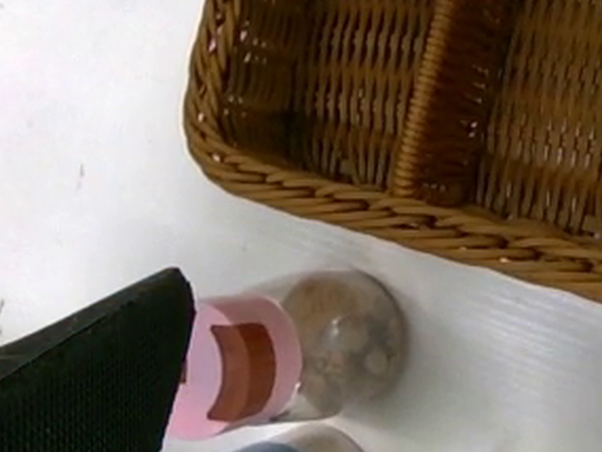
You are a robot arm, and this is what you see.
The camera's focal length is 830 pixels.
Operator: Find which of the surface at <370, 134> and the surface at <20, 406> lies farther from the camera.
Robot: the surface at <370, 134>
Operator: what depth is the surface at <55, 79> at
Round it.
Robot: about 18 inches
Operator: is the camera less than 7 inches away from the surface at <522, 358>
Return a boolean.
Robot: false
Operator: If you stretched a string from the surface at <522, 358> straight to the surface at <370, 134>, how long would it be? Round it.
Robot: about 5 inches
